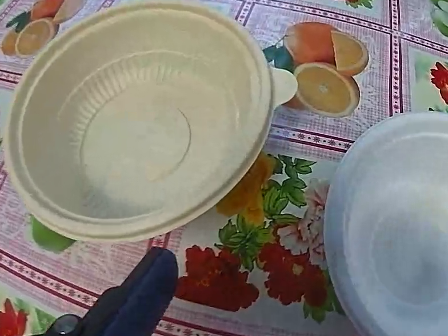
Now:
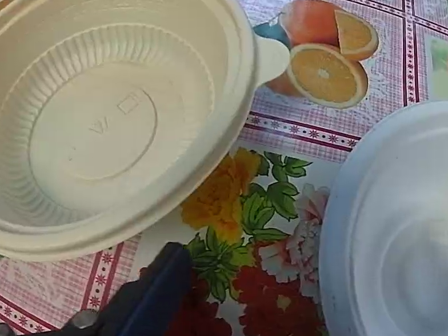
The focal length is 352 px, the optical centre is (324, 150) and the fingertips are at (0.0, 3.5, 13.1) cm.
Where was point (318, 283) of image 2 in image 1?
[323, 254]
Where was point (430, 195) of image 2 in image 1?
[411, 187]
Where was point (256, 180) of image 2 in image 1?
[273, 177]
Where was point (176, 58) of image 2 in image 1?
[204, 82]
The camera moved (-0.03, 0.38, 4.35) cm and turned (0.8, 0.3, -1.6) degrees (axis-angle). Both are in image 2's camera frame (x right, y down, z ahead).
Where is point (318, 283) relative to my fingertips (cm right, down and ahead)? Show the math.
Match in image 1: (323, 254)
Lens distortion: too large to triangulate
Estimated depth ≈ 13.2 cm
Right of the camera ≈ -0.3 cm
Down from the camera ≈ 5.2 cm
Offset = (right, down, depth) − fingertips = (-0.3, 5.2, 13.2) − (0.0, 3.5, 13.1) = (-0.3, 1.7, 0.1) cm
Is that point where the fingertips would close? maybe
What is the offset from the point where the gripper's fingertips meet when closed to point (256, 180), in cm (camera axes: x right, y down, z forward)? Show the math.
Match in image 1: (273, 177)
Lens distortion: too large to triangulate
Estimated depth ≈ 14.8 cm
Right of the camera = (x − centre x) × depth / focal length = (256 − 324) × 14.8 / 352 = -2.9 cm
Down from the camera = (y − centre y) × depth / focal length = (180 − 150) × 14.8 / 352 = 1.3 cm
Offset = (right, down, depth) − fingertips = (-2.9, 1.3, 14.8) − (0.0, 3.5, 13.1) = (-2.9, -2.2, 1.7) cm
Is that point where the fingertips would close? no
